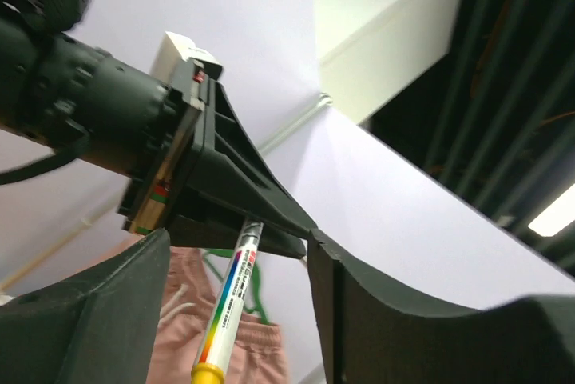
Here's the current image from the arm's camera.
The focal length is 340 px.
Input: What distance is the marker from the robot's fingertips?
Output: 5 cm
